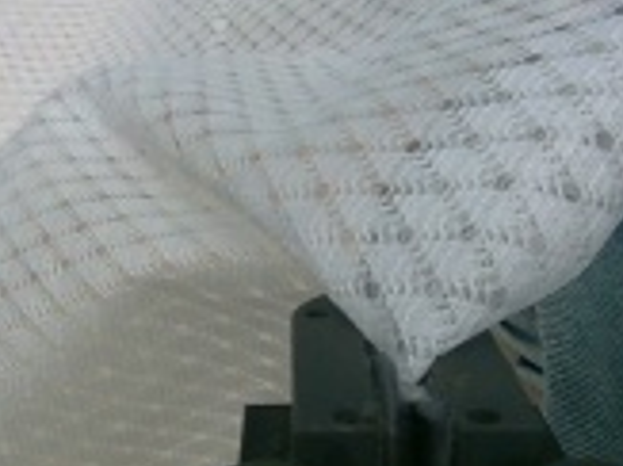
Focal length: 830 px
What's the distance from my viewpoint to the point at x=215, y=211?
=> around 10.6 centimeters
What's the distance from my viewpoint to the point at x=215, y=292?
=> around 10.7 centimeters
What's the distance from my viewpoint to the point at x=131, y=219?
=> around 10.7 centimeters
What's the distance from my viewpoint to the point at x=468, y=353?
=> around 8.7 centimeters
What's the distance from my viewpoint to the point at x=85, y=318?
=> around 10.8 centimeters
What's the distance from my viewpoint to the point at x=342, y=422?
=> around 7.4 centimeters
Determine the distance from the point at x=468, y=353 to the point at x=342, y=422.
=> around 1.9 centimeters
